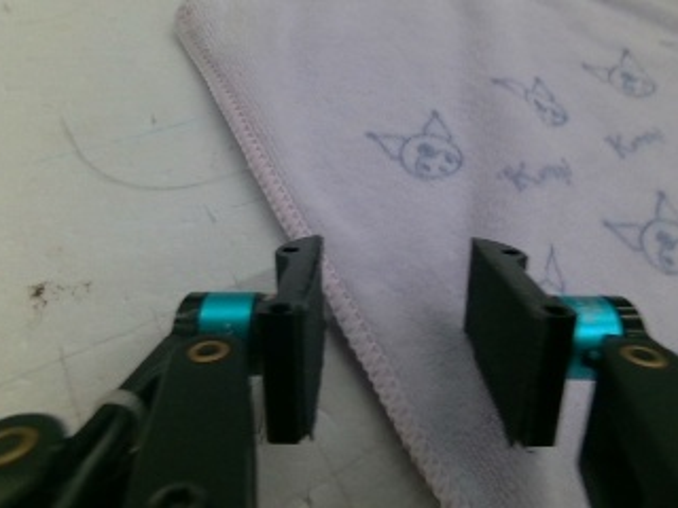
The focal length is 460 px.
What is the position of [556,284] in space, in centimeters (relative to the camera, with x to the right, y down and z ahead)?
(5.5, 0.8, 11.6)

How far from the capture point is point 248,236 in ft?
0.394

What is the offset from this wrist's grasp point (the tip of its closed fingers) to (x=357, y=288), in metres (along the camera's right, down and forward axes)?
(-0.009, 0.000, -0.011)

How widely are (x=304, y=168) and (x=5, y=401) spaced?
0.089m

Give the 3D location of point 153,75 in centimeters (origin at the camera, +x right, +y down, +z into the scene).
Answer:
(-5.9, -5.7, 14.7)

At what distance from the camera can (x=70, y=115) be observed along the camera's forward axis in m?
0.134

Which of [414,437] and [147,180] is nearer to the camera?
[414,437]

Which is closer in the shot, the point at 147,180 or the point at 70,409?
the point at 70,409

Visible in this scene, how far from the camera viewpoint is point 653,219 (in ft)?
0.469

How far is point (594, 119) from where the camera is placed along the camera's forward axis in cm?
16.6

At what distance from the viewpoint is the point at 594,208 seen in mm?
142

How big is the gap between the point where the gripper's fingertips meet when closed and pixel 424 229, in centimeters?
1.7

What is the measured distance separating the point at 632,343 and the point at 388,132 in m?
0.099

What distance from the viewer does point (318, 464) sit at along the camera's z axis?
93mm

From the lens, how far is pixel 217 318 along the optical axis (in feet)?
0.251

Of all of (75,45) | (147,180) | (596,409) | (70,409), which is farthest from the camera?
(75,45)

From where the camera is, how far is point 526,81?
173 millimetres

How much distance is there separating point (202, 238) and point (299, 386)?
0.060 metres

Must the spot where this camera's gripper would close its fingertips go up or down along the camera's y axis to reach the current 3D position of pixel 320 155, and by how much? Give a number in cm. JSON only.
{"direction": "up", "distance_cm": 3.7}

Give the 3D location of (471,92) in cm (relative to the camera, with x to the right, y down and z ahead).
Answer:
(4.8, -5.9, 16.5)

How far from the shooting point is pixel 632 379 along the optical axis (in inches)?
2.42

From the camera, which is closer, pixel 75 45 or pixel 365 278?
pixel 365 278

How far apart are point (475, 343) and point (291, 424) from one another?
4.1cm

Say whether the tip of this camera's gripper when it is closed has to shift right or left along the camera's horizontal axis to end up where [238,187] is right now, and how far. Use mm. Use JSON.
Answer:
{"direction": "left", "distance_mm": 41}

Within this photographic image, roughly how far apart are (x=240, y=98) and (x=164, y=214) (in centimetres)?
4.9

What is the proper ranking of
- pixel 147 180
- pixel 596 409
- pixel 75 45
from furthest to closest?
pixel 75 45, pixel 147 180, pixel 596 409

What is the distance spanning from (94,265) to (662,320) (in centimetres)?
14.6
